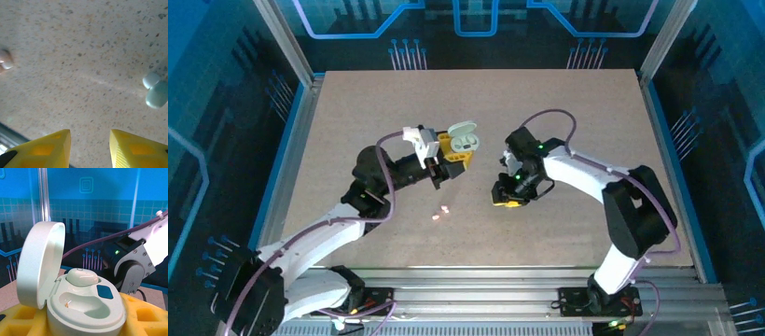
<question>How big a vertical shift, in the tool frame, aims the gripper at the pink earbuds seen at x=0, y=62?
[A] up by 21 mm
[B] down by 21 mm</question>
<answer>A</answer>
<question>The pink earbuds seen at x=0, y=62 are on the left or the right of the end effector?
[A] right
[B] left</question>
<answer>B</answer>
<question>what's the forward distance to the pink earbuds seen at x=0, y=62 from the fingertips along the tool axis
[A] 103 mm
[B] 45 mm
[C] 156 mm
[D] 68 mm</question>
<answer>A</answer>
